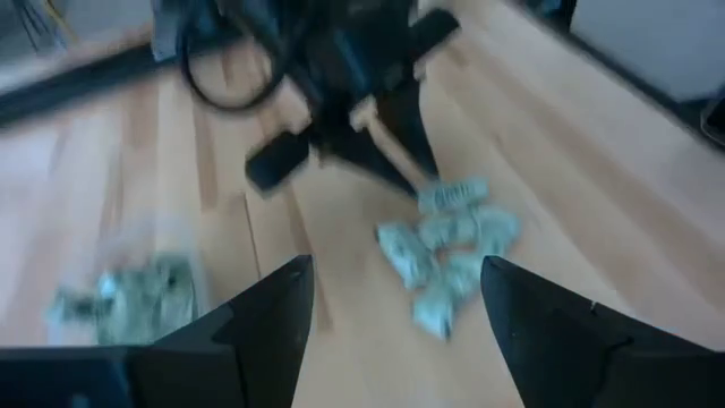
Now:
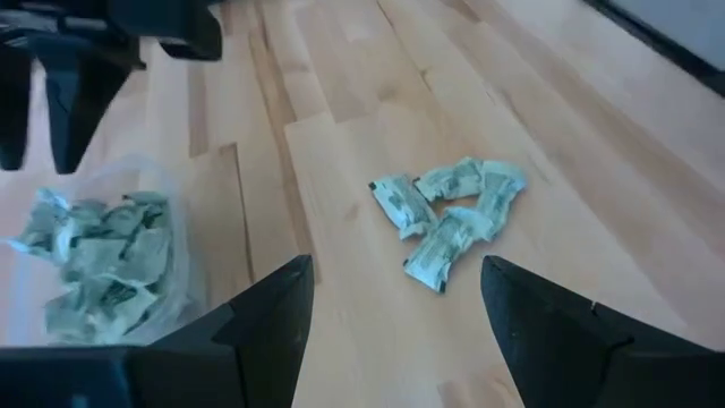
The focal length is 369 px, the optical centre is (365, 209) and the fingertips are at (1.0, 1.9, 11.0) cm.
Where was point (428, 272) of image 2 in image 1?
[433, 317]
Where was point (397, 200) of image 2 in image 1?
[401, 249]
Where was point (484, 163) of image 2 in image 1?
[479, 209]
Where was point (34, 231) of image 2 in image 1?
[67, 298]
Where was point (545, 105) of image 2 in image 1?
[534, 149]
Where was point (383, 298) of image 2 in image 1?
[393, 344]
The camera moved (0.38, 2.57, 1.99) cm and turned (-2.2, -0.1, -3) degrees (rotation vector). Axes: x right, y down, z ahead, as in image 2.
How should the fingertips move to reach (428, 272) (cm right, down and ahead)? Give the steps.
Match in image 1: (433, 317)
Lens distortion: small
With the camera's turn undone = (433, 317) rotated by (2.2, 0.1, 3) degrees = (428, 305)
Disparity in y = 305 - 272 = 33 px
Pixels from centre = 305 - 209 = 96 px
Depth = (focal length * move down - pixels from centre * move ahead) / disparity = (369 * 2.57 - 96 * 1.99) / 33 = (948.33 - 191.04) / 33 = 757.29 / 33 = 22.9 cm
Right of the camera = (x - centre x) * depth / focal length = (428 - 365) * 22.9 / 369 = 3.9 cm
Down from the camera = (y - centre y) * depth / focal length = (272 - 209) * 22.9 / 369 = 3.9 cm
Offset = (right, down, depth) - fingertips = (3.9, 3.9, 22.9) - (1.0, 1.9, 11.0) = (2.9, 2.0, 11.9) cm
If I closed now, would that point be between the fingertips? no
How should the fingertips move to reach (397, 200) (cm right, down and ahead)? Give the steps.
Match in image 1: (401, 249)
Lens distortion: small
With the camera's turn undone = (401, 249) rotated by (2.2, 0.1, 3) degrees = (400, 237)
Disparity in y = 237 - 200 = 37 px
Pixels from centre = 237 - 209 = 28 px
Depth = (focal length * move down - pixels from centre * move ahead) / disparity = (369 * 2.57 - 28 * 1.99) / 37 = (948.33 - 55.72) / 37 = 892.61 / 37 = 24.1 cm
Right of the camera = (x - centre x) * depth / focal length = (397 - 365) * 24.1 / 369 = 2.1 cm
Down from the camera = (y - centre y) * depth / focal length = (200 - 209) * 24.1 / 369 = -0.6 cm
Offset = (right, down, depth) - fingertips = (2.1, -0.6, 24.1) - (1.0, 1.9, 11.0) = (1.1, -2.5, 13.1) cm
If I closed now, would that point be between the fingertips? no
